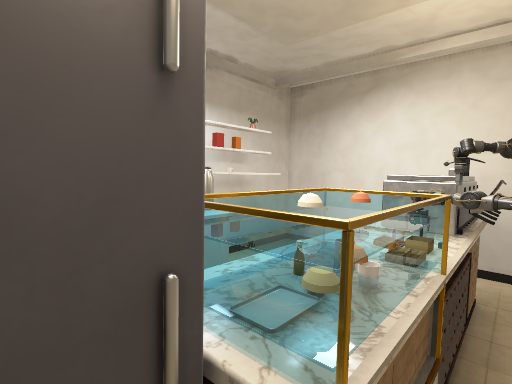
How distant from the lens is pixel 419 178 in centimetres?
247.3

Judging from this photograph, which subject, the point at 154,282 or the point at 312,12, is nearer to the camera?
the point at 154,282

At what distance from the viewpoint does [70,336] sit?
49.2 cm

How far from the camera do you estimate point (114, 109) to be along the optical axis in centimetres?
52.2

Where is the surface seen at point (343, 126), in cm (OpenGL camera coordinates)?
(161.3, 120.7, -542.9)

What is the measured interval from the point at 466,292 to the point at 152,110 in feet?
9.09

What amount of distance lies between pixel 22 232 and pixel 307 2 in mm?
3339

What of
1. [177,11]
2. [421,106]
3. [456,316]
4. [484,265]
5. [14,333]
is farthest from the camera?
[421,106]

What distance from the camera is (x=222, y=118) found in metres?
4.83

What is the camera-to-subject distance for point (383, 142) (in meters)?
4.97

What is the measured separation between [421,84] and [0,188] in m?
5.33

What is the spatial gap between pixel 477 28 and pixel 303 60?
87.27 inches

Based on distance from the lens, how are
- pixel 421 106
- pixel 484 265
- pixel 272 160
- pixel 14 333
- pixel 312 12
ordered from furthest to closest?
pixel 272 160, pixel 421 106, pixel 484 265, pixel 312 12, pixel 14 333

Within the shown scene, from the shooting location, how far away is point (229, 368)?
722 millimetres

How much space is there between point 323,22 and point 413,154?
8.340 ft

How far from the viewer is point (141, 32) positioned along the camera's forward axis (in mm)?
550

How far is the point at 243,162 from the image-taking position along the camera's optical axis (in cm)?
525.6

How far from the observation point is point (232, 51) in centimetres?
436.8

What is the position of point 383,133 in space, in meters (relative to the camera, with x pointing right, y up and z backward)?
(2.148, 0.985, -4.960)

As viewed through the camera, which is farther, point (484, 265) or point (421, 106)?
point (421, 106)

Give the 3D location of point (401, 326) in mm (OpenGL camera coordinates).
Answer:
(463, -428, -936)

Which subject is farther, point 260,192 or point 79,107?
point 260,192

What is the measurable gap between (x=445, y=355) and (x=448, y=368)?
223 millimetres
